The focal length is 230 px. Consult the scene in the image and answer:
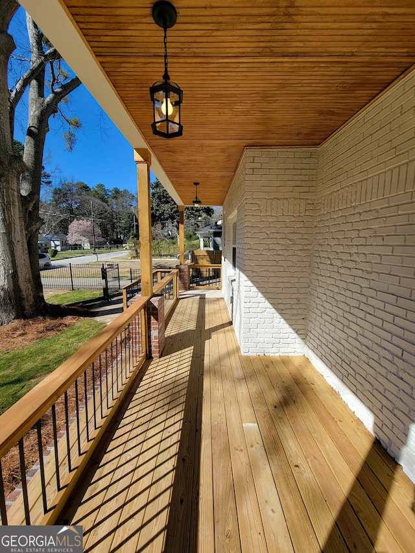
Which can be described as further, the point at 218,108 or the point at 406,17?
the point at 218,108

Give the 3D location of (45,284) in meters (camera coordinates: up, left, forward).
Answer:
(-0.42, 8.08, 11.58)

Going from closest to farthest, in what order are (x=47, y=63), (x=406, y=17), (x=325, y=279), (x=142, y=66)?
(x=406, y=17) → (x=142, y=66) → (x=325, y=279) → (x=47, y=63)

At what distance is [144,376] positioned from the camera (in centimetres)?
277

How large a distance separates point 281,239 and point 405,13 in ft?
6.86

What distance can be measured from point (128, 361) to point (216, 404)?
1.20 metres

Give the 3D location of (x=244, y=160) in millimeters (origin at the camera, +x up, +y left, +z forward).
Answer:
(1538, -494, 3072)

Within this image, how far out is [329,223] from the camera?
2.73 m

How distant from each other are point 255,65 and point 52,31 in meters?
1.27

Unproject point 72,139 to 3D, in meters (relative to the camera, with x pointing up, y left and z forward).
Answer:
(4.69, 4.64, 7.96)

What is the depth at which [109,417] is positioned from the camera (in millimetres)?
2018

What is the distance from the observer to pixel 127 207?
151ft

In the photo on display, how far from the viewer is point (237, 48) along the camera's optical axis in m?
1.50

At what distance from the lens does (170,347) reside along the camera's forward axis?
352 cm

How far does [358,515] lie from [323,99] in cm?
300

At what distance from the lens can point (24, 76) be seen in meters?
5.90

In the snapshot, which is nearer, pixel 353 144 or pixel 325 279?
pixel 353 144

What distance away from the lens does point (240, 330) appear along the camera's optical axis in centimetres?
343

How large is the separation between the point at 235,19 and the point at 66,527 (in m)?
2.91

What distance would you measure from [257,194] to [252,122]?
2.75 feet

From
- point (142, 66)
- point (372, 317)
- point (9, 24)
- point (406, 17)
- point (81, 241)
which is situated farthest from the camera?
point (81, 241)

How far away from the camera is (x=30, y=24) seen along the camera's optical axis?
5.42 metres

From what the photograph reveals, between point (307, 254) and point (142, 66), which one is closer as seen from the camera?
point (142, 66)
